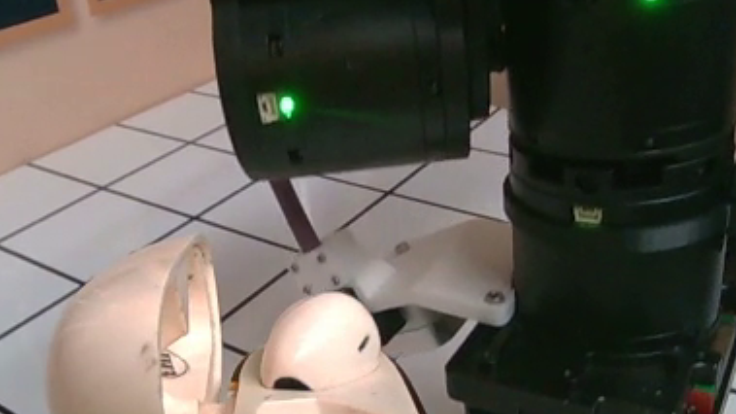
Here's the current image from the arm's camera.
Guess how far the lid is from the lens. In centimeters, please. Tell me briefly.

That's 6.7 centimetres.

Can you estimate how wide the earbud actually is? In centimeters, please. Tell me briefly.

Around 1.5 centimetres, I'd say.

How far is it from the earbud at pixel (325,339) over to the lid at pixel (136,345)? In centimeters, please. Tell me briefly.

Somewhere around 3.3 centimetres.

